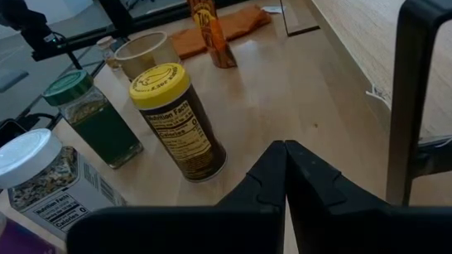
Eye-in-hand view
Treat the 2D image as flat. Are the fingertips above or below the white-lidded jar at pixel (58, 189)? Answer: Above.
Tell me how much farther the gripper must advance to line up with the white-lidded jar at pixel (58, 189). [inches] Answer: About 2.4 inches.
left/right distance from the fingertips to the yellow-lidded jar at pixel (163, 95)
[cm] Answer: Left 8.5 centimetres.
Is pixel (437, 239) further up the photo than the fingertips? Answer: No.
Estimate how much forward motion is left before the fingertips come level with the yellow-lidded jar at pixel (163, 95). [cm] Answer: About 9.9 centimetres.
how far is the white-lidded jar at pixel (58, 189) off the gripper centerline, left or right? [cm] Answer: Left 15.7 centimetres.
